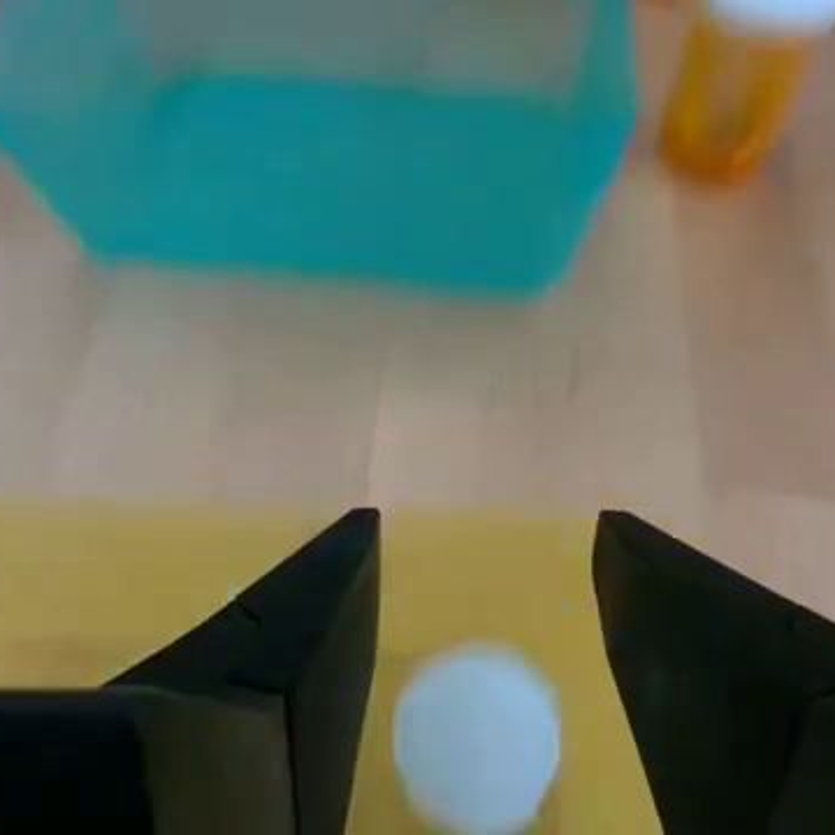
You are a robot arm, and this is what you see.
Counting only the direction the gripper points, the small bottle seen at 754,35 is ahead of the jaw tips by 16 cm.
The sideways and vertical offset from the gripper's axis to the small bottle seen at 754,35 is 9 cm to the right and 9 cm up.
